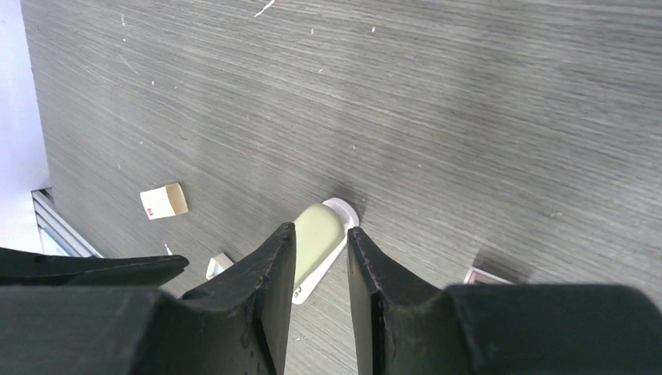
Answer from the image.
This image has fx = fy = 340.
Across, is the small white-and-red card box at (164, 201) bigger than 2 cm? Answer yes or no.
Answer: yes
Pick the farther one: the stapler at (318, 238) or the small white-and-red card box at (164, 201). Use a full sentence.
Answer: Comparing the stapler at (318, 238) with the small white-and-red card box at (164, 201), the object at greater depth is the small white-and-red card box.
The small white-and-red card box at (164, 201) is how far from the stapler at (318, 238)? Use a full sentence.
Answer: Between the stapler at (318, 238) and the small white-and-red card box at (164, 201), the distance is 0.204 m.
